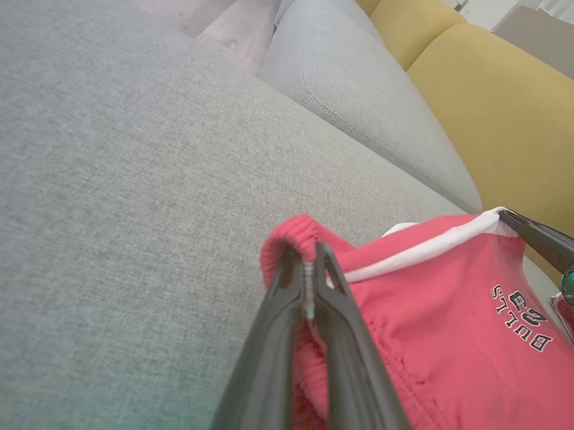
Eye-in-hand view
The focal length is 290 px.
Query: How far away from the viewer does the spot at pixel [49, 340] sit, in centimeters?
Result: 9.2 cm
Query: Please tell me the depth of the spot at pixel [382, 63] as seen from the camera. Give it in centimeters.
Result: 93.4 cm
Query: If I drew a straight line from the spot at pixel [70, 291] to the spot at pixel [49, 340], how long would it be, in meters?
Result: 0.017 m
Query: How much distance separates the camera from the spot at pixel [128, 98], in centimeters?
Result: 17.5 cm
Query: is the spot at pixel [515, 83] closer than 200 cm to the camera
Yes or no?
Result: yes
